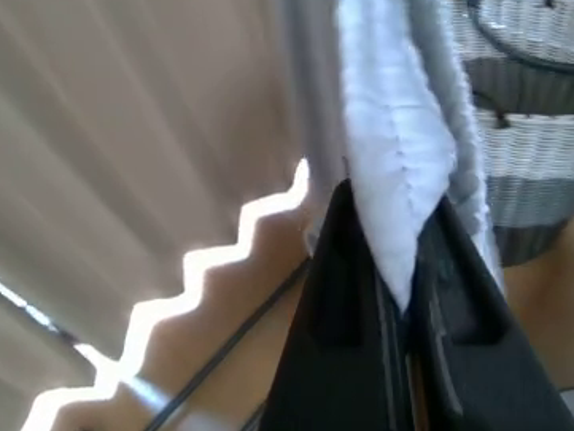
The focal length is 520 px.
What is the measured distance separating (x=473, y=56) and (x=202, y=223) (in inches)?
26.36

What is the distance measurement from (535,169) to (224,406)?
0.74 meters

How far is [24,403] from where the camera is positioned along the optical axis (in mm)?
1116

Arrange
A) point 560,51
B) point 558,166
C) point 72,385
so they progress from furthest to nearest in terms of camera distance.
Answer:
1. point 72,385
2. point 560,51
3. point 558,166

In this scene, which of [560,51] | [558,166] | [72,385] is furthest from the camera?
[72,385]

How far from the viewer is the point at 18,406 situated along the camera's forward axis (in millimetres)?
1106

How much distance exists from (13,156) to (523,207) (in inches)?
33.07

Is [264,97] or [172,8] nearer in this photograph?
[172,8]

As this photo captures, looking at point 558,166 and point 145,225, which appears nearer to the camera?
point 558,166

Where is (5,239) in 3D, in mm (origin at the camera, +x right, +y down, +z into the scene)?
(-446, 38, 887)

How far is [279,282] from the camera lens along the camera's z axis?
3.949ft

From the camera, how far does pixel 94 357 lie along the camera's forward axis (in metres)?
1.13

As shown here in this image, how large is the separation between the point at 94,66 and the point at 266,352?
2.080 feet

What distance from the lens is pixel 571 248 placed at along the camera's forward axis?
1032 mm

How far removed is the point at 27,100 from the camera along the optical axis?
0.80 meters

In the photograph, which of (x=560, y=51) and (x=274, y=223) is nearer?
(x=560, y=51)

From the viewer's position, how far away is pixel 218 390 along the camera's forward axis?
1.08 m

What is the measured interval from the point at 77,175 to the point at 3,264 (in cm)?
18.3

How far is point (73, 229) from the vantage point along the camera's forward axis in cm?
96.9

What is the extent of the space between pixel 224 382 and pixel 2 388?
416 mm

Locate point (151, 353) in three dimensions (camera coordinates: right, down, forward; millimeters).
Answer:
(-290, 300, 1176)

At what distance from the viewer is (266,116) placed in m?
1.14

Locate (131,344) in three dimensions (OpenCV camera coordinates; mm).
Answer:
(-335, 279, 1181)
